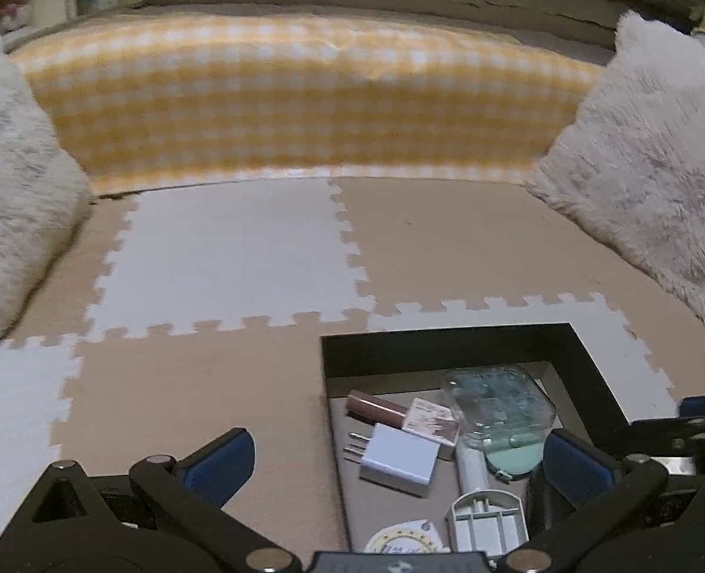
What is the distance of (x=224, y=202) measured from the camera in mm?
569

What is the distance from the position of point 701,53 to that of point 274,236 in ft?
2.13

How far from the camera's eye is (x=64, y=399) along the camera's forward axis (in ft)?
1.02

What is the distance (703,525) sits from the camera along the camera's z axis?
0.05 metres

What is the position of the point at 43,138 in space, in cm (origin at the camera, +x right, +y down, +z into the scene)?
(-37.8, -18.8, 41.5)

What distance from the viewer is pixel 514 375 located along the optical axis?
31.7 cm

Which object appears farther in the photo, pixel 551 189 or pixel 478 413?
pixel 551 189

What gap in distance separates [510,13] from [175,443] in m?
1.84

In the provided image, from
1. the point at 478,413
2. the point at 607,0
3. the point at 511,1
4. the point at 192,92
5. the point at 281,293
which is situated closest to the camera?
the point at 478,413

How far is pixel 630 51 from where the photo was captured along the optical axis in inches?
19.58

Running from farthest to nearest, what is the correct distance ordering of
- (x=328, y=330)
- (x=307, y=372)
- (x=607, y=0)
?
(x=607, y=0), (x=328, y=330), (x=307, y=372)

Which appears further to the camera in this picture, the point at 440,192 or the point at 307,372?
the point at 440,192

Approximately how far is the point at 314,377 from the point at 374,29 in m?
0.45

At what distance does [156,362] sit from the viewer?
0.35 meters

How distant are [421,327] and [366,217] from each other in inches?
7.76

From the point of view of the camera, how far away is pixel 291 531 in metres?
0.25

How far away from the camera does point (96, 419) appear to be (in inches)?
11.86

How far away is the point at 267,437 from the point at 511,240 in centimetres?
39.6

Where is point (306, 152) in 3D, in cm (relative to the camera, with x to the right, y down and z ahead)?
(-6.9, -19.2, 60.7)

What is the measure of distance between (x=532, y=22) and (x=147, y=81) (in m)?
1.63

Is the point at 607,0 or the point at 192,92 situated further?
the point at 607,0

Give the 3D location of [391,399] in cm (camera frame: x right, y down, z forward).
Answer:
(3.0, 8.8, 33.3)

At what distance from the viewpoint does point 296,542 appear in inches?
9.63
